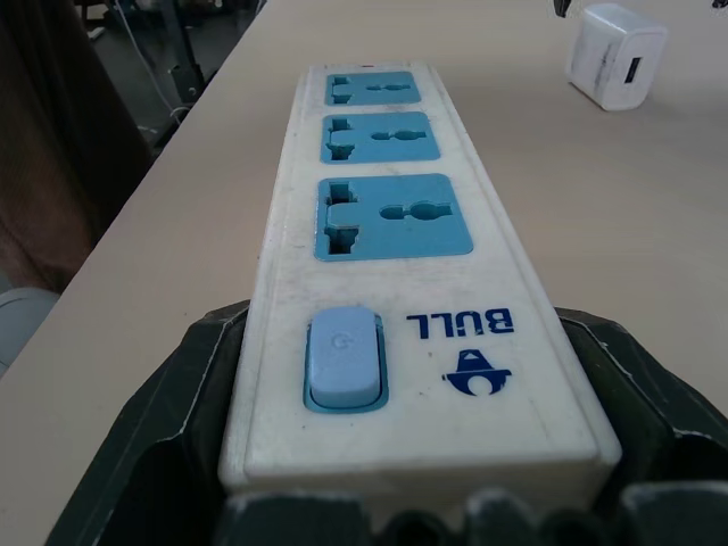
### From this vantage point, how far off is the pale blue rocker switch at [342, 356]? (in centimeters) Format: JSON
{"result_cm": 6.6}

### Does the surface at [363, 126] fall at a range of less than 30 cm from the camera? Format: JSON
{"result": true}

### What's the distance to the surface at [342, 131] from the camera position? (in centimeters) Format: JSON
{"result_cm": 13.5}

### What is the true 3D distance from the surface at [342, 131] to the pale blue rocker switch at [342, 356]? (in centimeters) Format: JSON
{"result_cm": 8.8}

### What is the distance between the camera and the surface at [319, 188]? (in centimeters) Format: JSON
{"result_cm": 11.0}

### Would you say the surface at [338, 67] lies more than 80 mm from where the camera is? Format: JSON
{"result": true}

